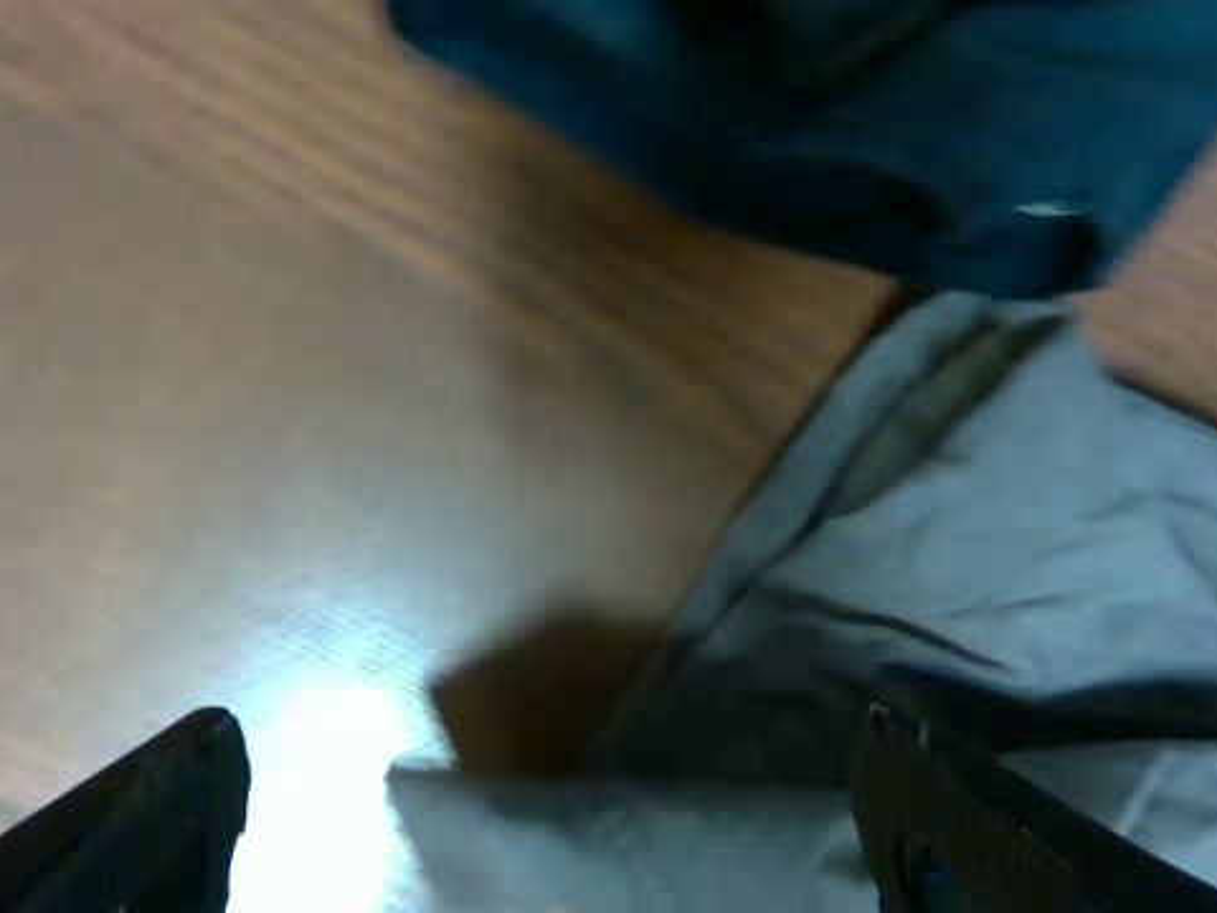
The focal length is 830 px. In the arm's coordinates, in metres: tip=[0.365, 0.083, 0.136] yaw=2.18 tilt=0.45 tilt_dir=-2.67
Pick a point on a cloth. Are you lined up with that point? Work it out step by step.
Cloth: pixel (1010, 533)
Going straight down, the gripper lands at: (513, 567)
Offset right in the image ≈ 0.149 m
Offset up in the image ≈ 0.011 m
Image right, in the arm's axes = (cos(yaw), sin(yaw)) = (cos(2.18), sin(2.18)) = (-0.572, 0.820)
Image up, in the arm's axes = (-sin(yaw), cos(yaw)) = (-0.820, -0.572)
Move = offset right × image right + offset up × image up = 0.149 × (-0.572, 0.820) + 0.011 × (-0.820, -0.572) = (-0.094, 0.116) m
Goal = tip + move = (0.365, 0.083) + (-0.094, 0.116) = (0.271, 0.199) m
Length of the move = √((-0.094)² + 0.116²) = 0.149 m
Lined up (within 0.02 m)? 0.149 ≥ 0.02, so no
